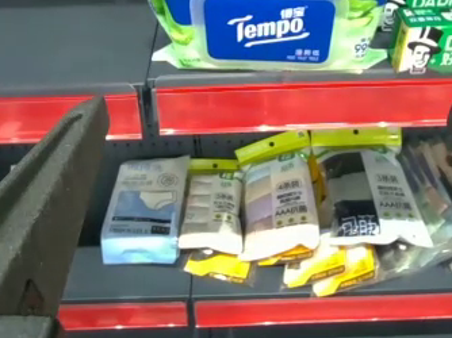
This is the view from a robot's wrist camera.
The physical width of the blue tissue pack at (142,215) comes out to 120 millimeters.
Comparing how far the red shelf lip at (403,102) and the blue tissue pack at (142,215) are from the camera, the farther is the blue tissue pack.
In real life, the blue tissue pack at (142,215) is about 177 millimeters long.
Relative to the camera, the blue wipes pack at (265,4) sits at a depth of 318 millimeters.
